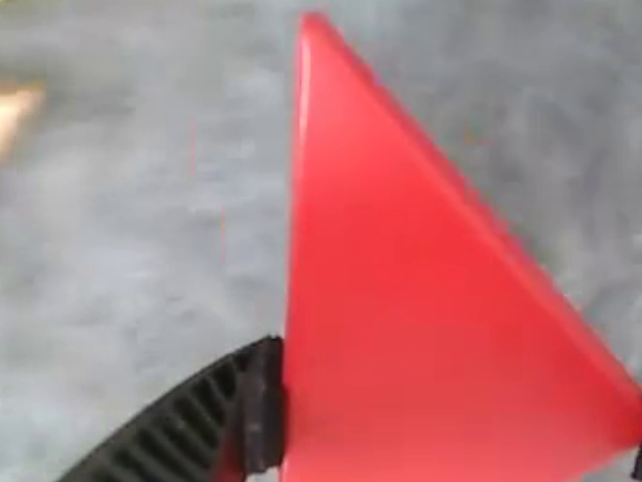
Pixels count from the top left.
**Question:** The point at x=147, y=235 from the point at x=6, y=112, distance in meters? Format: JSON
**Answer:** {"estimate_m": 0.029}

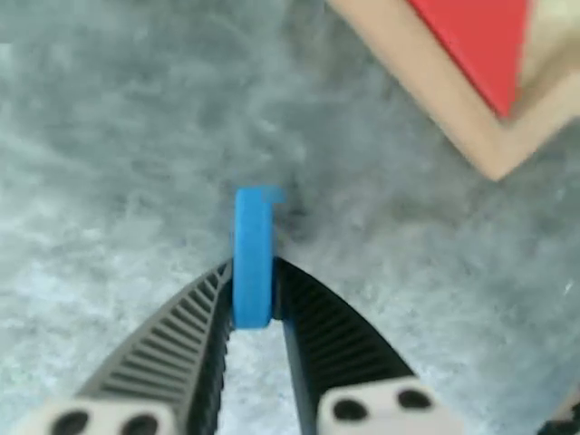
**Question:** The point at x=550, y=302 from the point at x=283, y=247, distance in meters? Format: JSON
**Answer:** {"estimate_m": 0.101}

